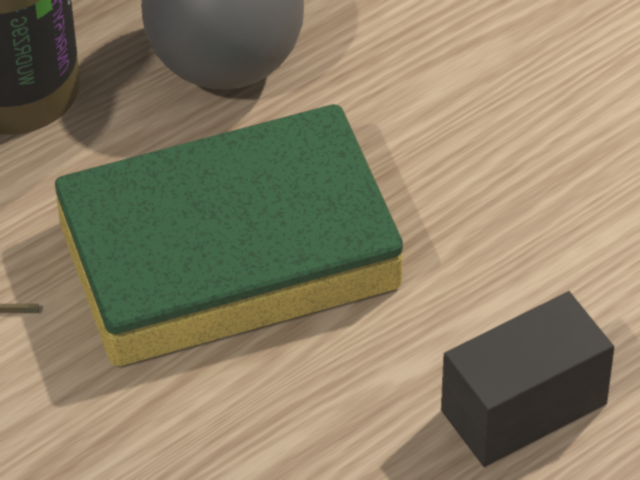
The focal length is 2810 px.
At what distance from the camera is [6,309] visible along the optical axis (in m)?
0.934

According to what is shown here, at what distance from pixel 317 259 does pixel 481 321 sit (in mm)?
60

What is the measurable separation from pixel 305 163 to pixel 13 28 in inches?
4.24

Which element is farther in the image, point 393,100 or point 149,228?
point 393,100

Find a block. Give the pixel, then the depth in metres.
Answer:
[526, 378], 0.879 metres

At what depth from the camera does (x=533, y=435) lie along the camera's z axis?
90.0 cm

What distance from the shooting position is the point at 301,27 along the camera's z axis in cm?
97.9

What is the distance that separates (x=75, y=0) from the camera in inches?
40.25

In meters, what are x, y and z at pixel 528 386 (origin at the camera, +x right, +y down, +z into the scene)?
(0.065, 0.046, 0.877)

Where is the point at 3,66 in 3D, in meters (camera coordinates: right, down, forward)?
(-0.107, -0.059, 0.955)

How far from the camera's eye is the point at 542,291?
940 mm

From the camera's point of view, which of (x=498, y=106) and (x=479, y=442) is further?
(x=498, y=106)

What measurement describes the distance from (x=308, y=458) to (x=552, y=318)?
0.090m

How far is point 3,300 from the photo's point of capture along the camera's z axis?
3.082 feet

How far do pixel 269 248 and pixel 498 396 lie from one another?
0.097 m

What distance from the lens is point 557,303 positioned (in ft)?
2.941

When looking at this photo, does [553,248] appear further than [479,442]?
Yes

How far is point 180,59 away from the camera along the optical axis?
38.01 inches
